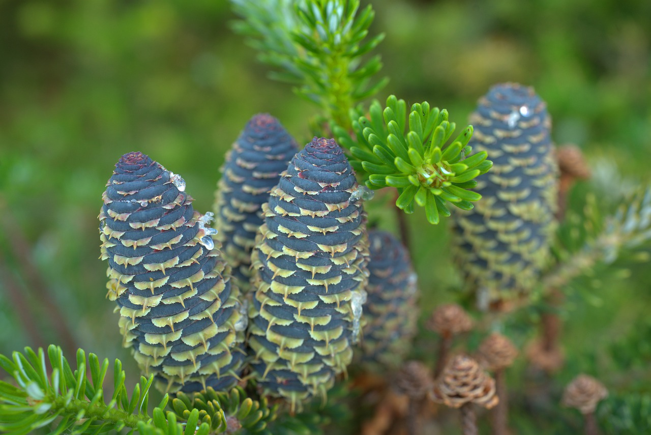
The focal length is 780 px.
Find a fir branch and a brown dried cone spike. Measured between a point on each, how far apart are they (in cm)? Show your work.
Fir branch: at (415, 156), depth ≈ 15.3 cm
Brown dried cone spike: at (448, 329), depth ≈ 20.1 cm
Gap across the image ≈ 4.3 cm
Depth gap = 20.1 − 15.3 = 4.8 cm
Total distance = √(gap across the image² + depth gap²) = √(4.3² + 4.8²) = 6.4 cm
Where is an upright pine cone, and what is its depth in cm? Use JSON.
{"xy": [309, 276], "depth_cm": 16.3}
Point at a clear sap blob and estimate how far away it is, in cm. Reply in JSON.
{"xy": [357, 312], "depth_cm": 16.9}
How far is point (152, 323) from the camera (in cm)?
16.2
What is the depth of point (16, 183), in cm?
24.0
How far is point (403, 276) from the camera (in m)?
0.20
